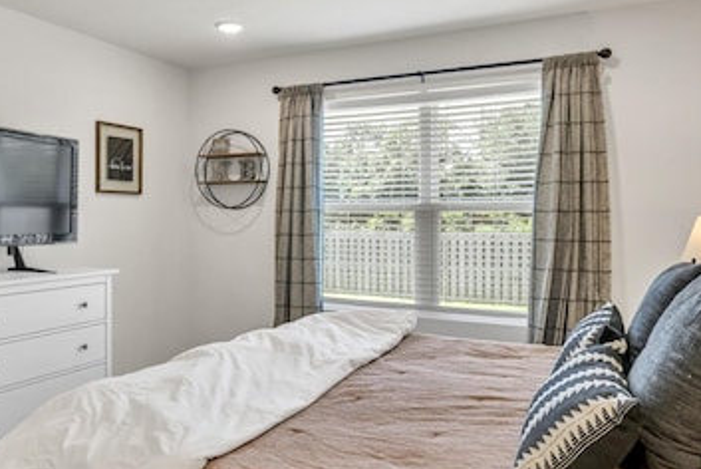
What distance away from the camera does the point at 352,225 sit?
14.7 feet

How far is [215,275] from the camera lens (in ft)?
15.6

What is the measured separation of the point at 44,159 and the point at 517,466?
291cm

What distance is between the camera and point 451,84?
409 centimetres

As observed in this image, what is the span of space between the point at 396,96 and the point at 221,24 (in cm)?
129

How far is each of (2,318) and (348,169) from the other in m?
2.51

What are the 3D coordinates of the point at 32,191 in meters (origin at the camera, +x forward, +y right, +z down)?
(3.15, -1.75, -0.24)

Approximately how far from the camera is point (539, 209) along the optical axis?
12.5ft

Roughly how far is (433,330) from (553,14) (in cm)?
210

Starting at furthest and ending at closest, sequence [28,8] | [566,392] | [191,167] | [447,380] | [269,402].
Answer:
[191,167] → [28,8] → [447,380] → [269,402] → [566,392]

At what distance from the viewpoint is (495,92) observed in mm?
4004

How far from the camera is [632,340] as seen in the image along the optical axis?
206cm

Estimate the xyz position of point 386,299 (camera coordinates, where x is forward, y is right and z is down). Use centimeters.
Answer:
(436, 23, 45)

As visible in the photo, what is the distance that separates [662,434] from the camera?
1.37 m

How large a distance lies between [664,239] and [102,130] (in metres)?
3.56

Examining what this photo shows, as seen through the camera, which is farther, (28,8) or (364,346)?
(28,8)

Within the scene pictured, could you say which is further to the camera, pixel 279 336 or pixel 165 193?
pixel 165 193

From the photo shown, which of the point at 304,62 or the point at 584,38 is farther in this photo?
the point at 304,62

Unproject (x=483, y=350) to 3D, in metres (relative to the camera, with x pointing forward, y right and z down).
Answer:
(2.69, 0.55, 0.49)

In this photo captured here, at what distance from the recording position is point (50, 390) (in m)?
3.03

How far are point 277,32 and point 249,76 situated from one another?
0.76 m

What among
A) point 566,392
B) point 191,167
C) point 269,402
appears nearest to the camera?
point 566,392

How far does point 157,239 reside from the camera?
14.9ft
